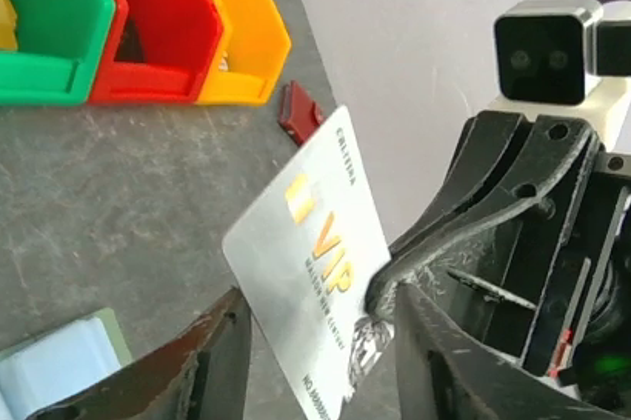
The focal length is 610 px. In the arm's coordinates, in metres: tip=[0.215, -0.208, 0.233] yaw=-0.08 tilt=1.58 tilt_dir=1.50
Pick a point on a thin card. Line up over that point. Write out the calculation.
Thin card: at (305, 253)
Going straight down, the gripper lands at: (288, 316)
Error right in the image ≈ -0.004 m
Error up in the image ≈ 0.014 m
Image right, in the arm's axes = (cos(yaw), sin(yaw)) = (cos(-0.08), sin(-0.08)) = (0.997, -0.080)
Image up, in the arm's axes = (-sin(yaw), cos(yaw)) = (0.080, 0.997)
Move = error right · image right + error up · image up = -0.004 · (0.997, -0.080) + 0.014 · (0.080, 0.997) = (-0.003, 0.014) m
Target = tip + move = (0.215, -0.208) + (-0.003, 0.014) = (0.212, -0.194) m
Distance to move = √((-0.003)² + 0.014²) = 0.014 m
Lined up before moving (within 0.02 m)? 0.014 < 0.02, so yes
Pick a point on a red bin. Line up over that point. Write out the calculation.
Red bin: at (163, 37)
Going straight down, the gripper lands at: (288, 316)
Error right in the image ≈ 0.046 m (measured parallel to the ground, though from here the point appears left of the landing spot)
Error up in the image ≈ 0.344 m
Image right, in the arm's axes = (cos(yaw), sin(yaw)) = (cos(-0.08), sin(-0.08)) = (0.997, -0.080)
Image up, in the arm's axes = (-sin(yaw), cos(yaw)) = (0.080, 0.997)
Move = error right · image right + error up · image up = 0.046 · (0.997, -0.080) + 0.344 · (0.080, 0.997) = (0.073, 0.339) m
Target = tip + move = (0.215, -0.208) + (0.073, 0.339) = (0.288, 0.131) m
Distance to move = √(0.073² + 0.339²) = 0.347 m
Lined up before moving (within 0.02 m)? 0.347 ≥ 0.02, so no
